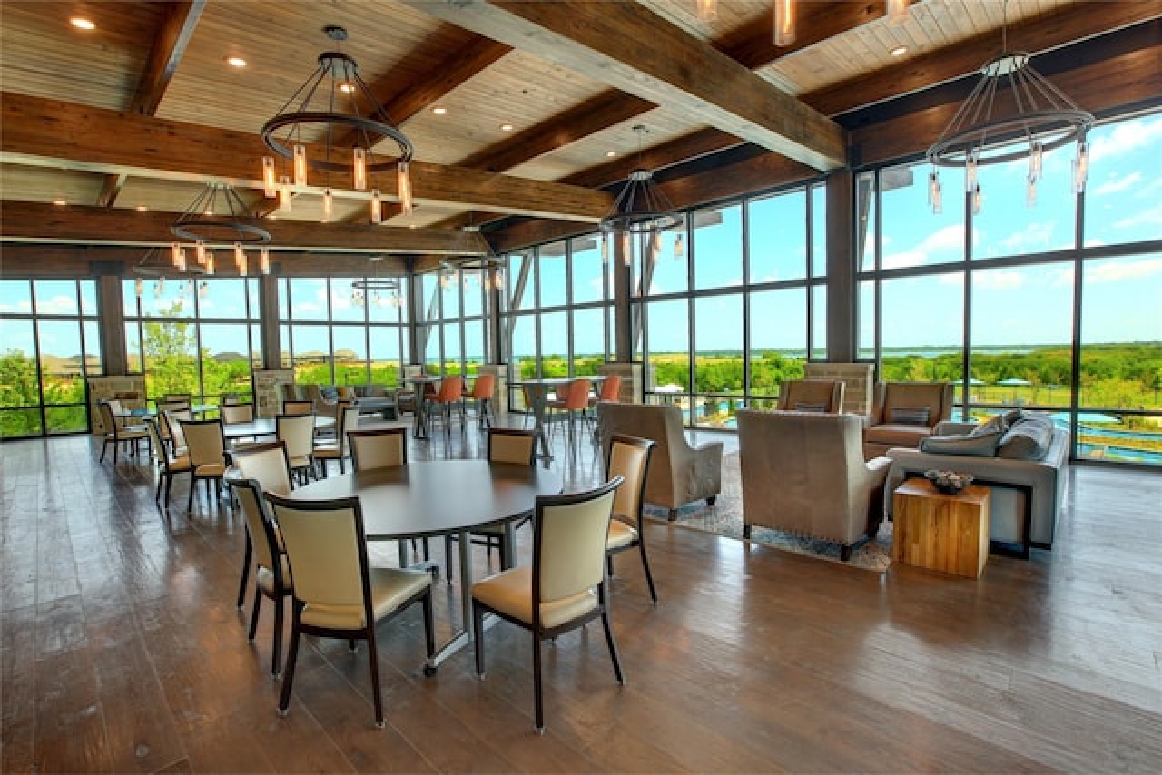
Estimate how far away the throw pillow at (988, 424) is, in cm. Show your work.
Edge pixels: (967, 434), (1005, 416)
True span ≈ 30.2 cm
Span in the image = √((1005 - 967)² + (434 - 416)²) = 42 px
Focal length ≈ 570 px
Depth = focal length × true span / span in the image = 570 × 30.2 / 42 = 409.9 cm
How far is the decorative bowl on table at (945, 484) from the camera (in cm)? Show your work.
Edge pixels: (924, 476), (972, 480)
True span ≈ 29.6 cm
Span in the image = √((972 - 924)² + (480 - 476)²) = 48 px
Depth = focal length × true span / span in the image = 570 × 29.6 / 48 = 351.5 cm
